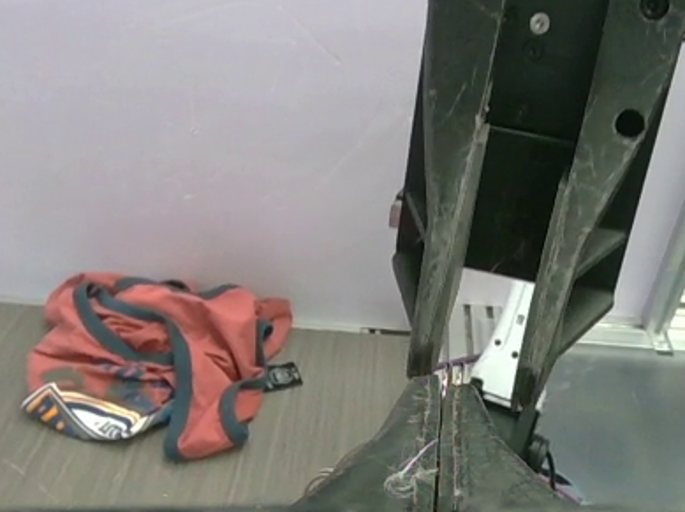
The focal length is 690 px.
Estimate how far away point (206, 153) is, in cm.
76.5
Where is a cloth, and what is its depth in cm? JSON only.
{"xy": [138, 356], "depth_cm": 71.4}
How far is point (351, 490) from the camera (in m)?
0.09
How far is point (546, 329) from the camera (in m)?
0.17
